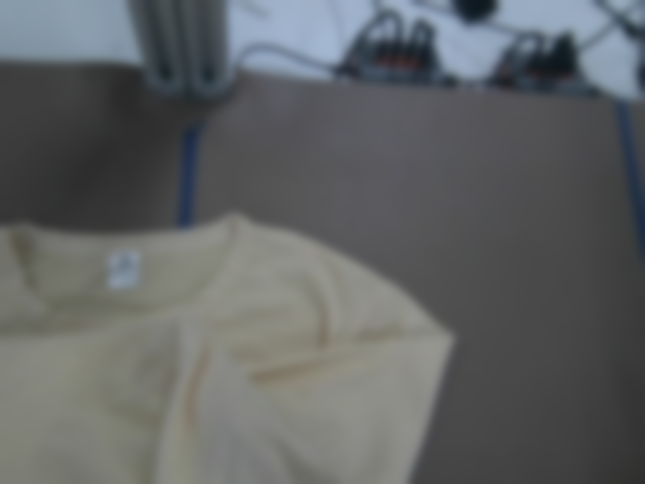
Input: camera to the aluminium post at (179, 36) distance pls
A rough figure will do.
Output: I'd say 364 mm.
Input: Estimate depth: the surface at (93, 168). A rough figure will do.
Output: 410 mm.
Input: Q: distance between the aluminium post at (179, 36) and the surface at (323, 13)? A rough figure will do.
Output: Around 291 mm, point to point.
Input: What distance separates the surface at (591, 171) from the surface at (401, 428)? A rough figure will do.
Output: Best guess: 291 mm.
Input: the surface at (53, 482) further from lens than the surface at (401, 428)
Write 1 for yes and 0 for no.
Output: 0
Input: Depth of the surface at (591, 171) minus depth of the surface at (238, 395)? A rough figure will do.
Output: It's 156 mm farther away.
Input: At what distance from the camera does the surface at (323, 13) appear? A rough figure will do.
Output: Roughly 608 mm from the viewpoint.
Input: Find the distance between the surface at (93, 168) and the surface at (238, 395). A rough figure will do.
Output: About 217 mm.
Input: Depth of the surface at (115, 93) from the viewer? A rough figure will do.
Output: 430 mm from the camera.
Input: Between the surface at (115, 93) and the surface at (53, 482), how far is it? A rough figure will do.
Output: Close to 293 mm.
